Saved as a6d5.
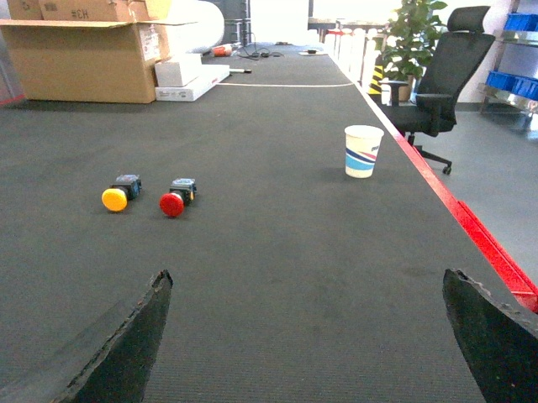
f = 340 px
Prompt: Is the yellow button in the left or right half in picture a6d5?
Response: Left

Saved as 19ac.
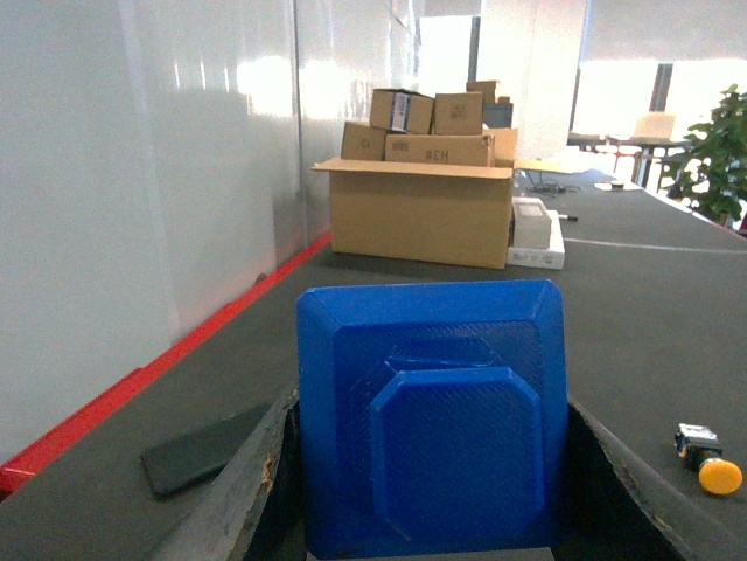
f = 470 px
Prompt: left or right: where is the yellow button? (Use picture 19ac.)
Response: Right

